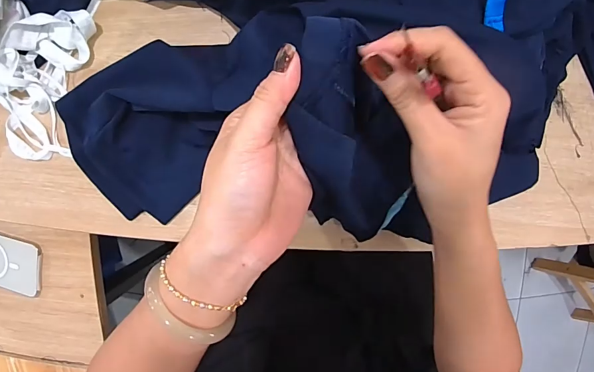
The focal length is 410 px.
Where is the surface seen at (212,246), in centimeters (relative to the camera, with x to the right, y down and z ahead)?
(-4.7, 3.4, 22.5)

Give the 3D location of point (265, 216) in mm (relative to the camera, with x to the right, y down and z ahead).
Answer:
(-18, 17, 231)

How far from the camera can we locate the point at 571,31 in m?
0.411

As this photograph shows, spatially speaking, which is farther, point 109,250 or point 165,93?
point 109,250

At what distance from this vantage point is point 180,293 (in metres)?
0.243

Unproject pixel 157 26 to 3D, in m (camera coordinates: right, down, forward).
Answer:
(-0.160, -0.185, 0.427)

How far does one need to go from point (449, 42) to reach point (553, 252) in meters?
1.468

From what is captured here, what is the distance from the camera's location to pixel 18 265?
17.78 inches

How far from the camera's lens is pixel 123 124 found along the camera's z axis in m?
0.404

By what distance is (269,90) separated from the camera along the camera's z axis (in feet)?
0.711

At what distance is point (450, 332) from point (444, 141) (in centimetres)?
18.9

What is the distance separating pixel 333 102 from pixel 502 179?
0.765ft

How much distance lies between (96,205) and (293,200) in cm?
28.8

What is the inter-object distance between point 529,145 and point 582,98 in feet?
0.579

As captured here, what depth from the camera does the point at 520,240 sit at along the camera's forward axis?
44.5 centimetres

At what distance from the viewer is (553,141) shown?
0.444m

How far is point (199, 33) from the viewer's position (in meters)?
0.424

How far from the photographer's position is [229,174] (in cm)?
21.6

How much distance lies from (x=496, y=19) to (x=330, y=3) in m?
0.161
